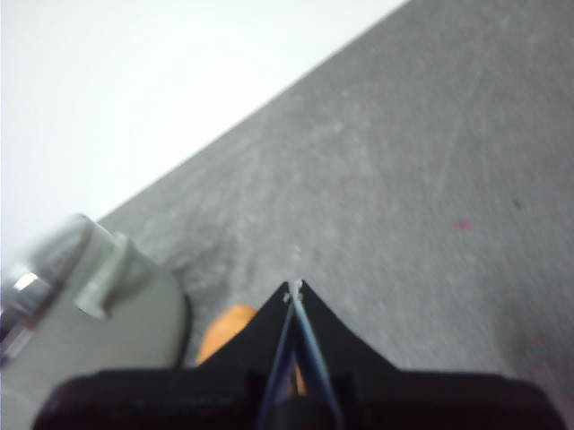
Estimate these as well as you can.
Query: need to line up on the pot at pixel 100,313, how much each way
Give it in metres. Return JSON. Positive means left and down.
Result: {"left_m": 0.150, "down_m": 0.114}
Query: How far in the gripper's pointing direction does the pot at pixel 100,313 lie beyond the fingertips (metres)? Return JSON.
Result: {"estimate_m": 0.151}
